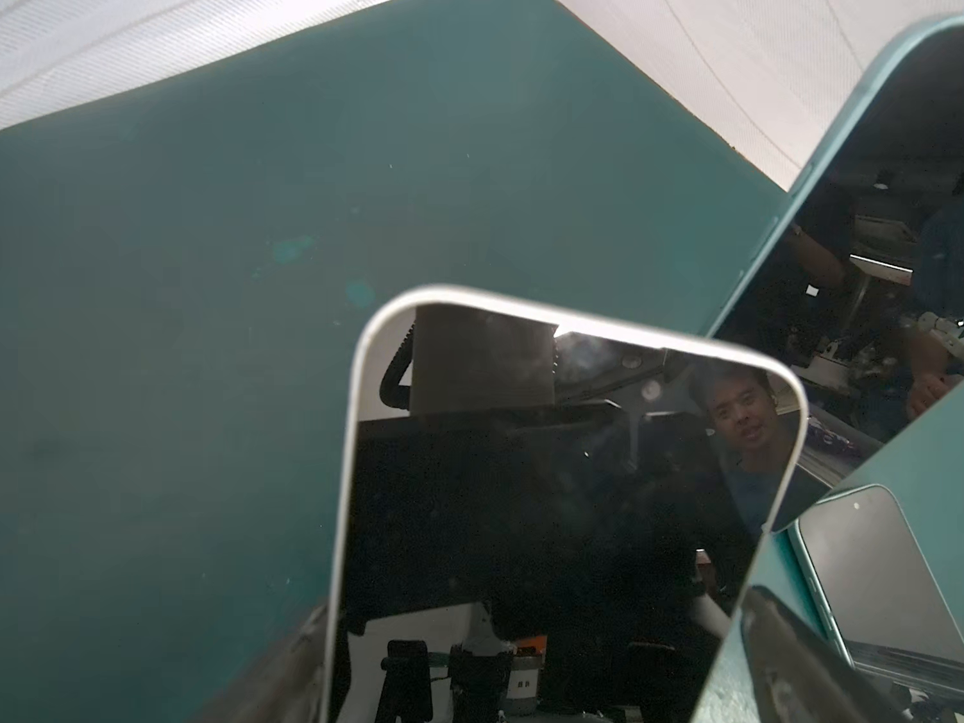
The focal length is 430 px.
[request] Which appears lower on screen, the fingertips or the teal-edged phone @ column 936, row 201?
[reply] the fingertips
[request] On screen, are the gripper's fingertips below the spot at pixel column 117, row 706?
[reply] no
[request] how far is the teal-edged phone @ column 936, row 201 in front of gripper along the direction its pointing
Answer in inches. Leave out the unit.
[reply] 1.3
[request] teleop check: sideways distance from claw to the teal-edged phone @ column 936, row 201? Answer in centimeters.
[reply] 8.3 right
